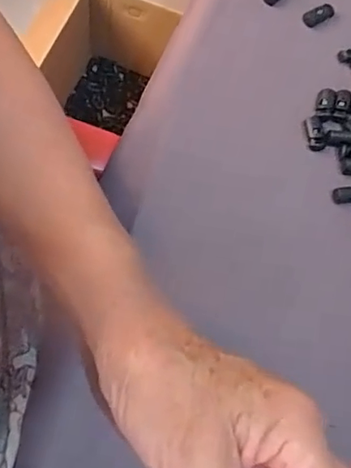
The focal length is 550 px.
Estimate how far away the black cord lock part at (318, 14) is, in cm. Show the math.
Edge pixels: (303, 23), (333, 7)
Real span ≈ 2.3 cm
Apparent span = sqrt((333 - 303)^2 + (23 - 7)^2) = 34 px
Distance = focal length * real span / apparent span = 550 * 2.3 / 34 = 37.2 cm
